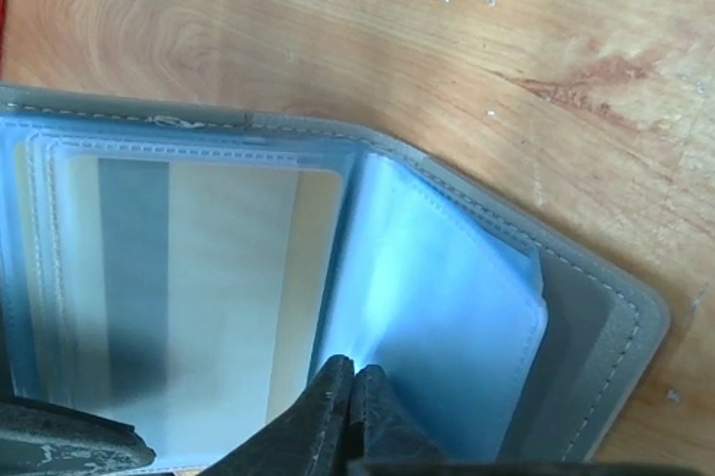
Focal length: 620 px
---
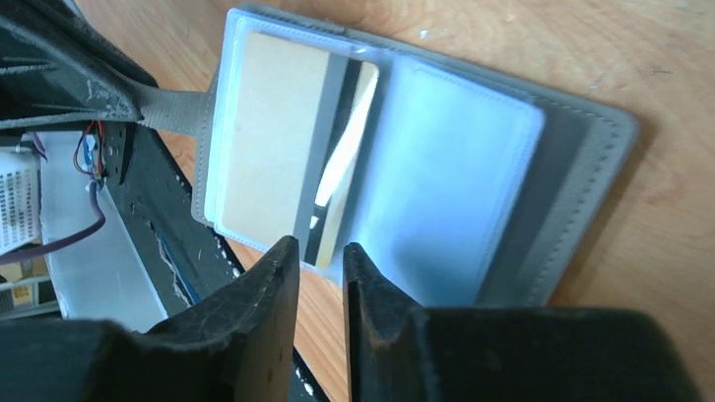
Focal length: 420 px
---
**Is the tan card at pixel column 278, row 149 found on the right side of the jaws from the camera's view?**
No.

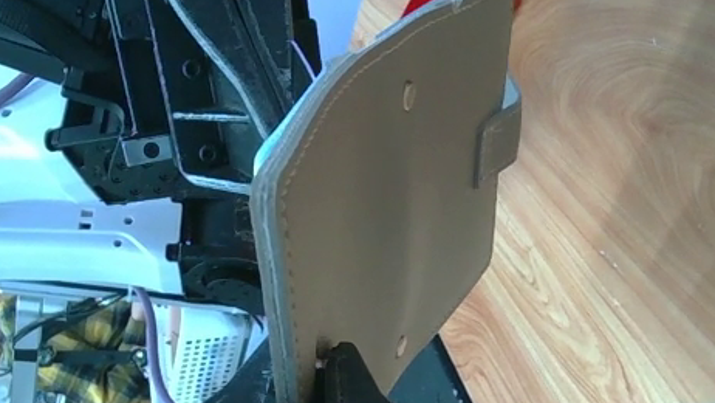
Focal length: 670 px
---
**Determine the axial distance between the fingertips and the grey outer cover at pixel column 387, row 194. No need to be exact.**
1 inch.

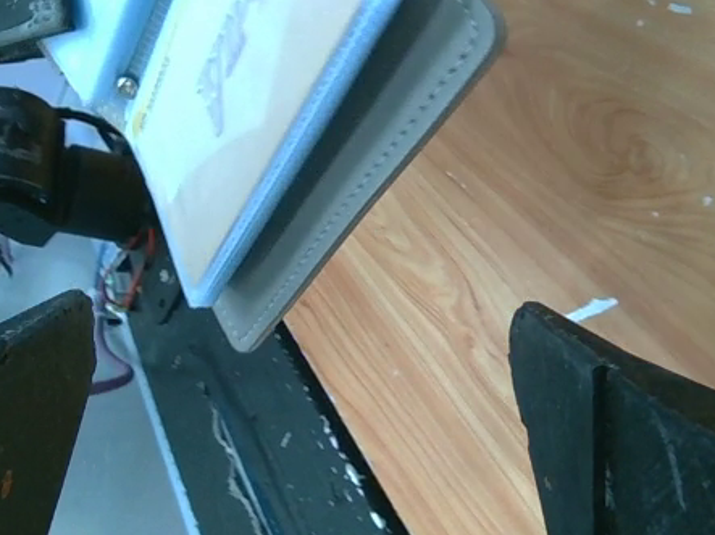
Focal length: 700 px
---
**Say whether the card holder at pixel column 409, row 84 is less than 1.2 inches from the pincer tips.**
No.

